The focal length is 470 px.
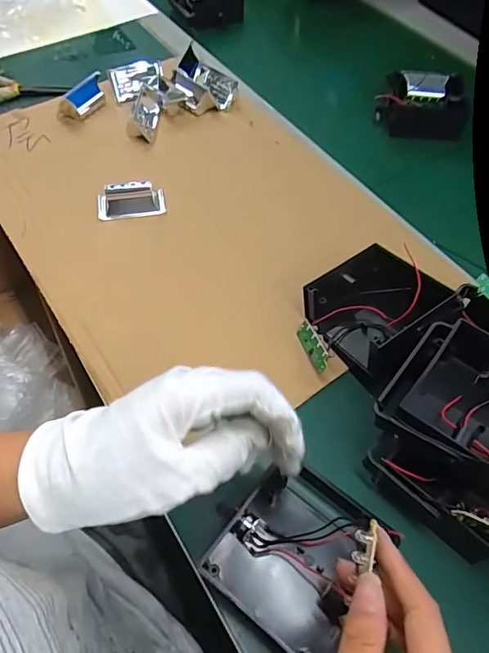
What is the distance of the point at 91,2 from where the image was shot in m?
0.708

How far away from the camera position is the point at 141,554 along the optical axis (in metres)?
0.443

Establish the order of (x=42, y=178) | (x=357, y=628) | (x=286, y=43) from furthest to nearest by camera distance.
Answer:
(x=286, y=43) → (x=42, y=178) → (x=357, y=628)

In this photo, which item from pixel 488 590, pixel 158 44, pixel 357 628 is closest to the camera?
pixel 357 628

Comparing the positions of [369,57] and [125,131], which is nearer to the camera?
[125,131]

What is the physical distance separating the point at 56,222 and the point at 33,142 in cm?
14.0

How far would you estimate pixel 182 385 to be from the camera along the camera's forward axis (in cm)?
22.3

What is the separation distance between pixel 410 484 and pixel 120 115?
512mm

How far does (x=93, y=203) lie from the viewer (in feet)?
1.561

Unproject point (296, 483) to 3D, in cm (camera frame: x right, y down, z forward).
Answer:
(3.6, 11.0, 32.7)

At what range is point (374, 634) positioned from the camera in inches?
8.16

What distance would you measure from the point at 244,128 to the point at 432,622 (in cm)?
51.2

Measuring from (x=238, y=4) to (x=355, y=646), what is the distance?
78.4cm

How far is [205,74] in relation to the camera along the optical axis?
583 mm

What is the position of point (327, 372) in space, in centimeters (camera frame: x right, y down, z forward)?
(6.6, 3.6, 36.9)

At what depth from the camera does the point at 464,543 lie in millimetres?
308

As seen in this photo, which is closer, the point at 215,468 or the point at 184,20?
the point at 215,468

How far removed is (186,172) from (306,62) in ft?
1.394

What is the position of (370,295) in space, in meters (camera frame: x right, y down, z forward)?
(0.105, -0.025, 0.388)

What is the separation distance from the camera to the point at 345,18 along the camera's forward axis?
739 millimetres

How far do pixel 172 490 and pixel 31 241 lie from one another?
1.159ft

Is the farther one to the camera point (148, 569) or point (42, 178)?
point (42, 178)

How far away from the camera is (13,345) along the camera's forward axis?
2.476 feet
